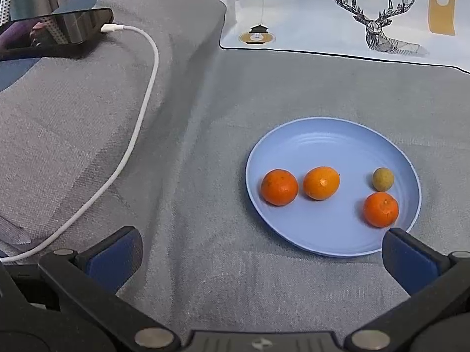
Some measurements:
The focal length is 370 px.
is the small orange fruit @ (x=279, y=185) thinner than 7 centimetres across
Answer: yep
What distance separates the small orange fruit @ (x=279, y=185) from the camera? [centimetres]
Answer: 36.5 centimetres
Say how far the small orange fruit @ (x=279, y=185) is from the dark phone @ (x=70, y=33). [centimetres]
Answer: 25.1 centimetres
